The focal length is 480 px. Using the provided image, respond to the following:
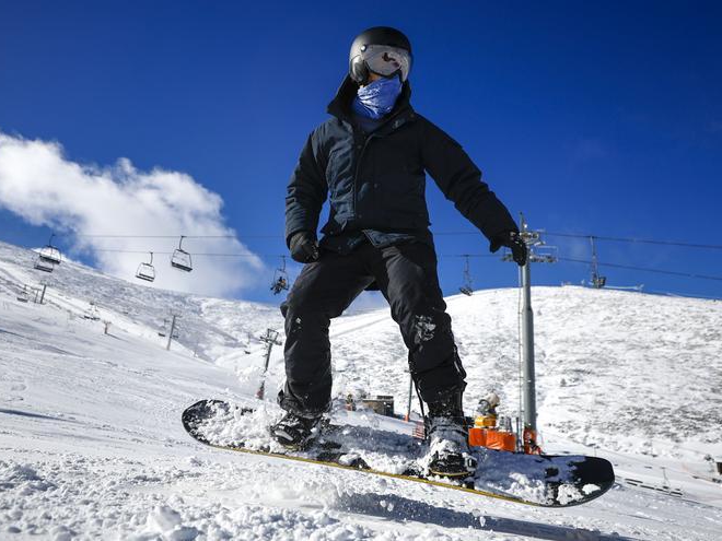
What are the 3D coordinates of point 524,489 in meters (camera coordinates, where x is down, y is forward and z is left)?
(0.87, 1.89, -0.65)

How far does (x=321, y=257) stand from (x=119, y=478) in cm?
134

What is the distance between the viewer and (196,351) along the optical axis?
73.2 metres

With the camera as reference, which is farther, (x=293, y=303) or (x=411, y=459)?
(x=293, y=303)

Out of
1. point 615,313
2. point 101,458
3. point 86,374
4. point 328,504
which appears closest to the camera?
point 328,504

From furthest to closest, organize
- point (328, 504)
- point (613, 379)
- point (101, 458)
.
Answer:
point (613, 379), point (101, 458), point (328, 504)

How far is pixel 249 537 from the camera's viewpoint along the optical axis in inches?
46.7

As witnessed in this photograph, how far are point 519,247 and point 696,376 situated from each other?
1689 inches

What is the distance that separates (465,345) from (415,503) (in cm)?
4530

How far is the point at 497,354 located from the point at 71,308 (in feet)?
189

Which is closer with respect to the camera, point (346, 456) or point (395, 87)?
point (346, 456)

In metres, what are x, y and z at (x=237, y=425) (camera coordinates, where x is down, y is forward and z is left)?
(0.79, 2.48, 0.62)

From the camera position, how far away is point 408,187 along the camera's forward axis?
2518mm

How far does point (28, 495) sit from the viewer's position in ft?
4.19

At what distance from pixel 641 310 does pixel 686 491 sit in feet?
130

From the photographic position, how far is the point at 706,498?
1453 cm

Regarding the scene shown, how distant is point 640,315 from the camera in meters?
49.3

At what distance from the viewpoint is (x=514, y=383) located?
37.7 metres

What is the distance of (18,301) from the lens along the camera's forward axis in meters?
53.3

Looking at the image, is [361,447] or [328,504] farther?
[361,447]

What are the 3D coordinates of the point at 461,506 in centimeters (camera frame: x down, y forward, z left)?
(110, 223, -47)

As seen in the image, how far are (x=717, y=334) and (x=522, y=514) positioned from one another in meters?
51.7

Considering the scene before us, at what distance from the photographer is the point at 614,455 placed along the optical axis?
82.0ft
